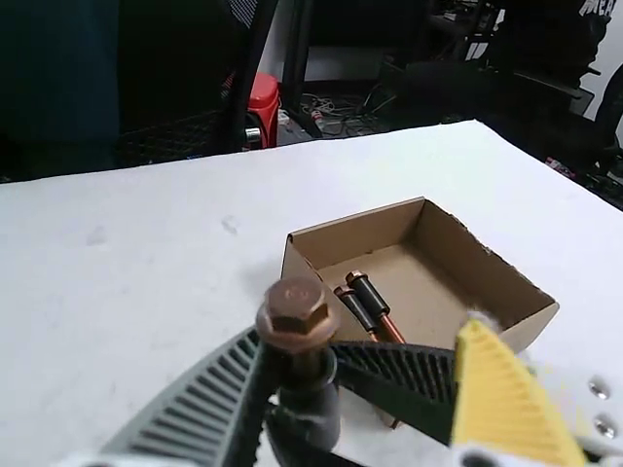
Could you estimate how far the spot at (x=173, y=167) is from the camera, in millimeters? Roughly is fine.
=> About 447 millimeters.
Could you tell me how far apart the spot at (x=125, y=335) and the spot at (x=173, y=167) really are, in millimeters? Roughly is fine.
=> About 206 millimeters.
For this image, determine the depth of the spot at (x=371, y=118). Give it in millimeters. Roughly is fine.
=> About 2145 millimeters.
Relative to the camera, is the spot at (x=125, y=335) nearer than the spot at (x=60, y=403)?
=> No.
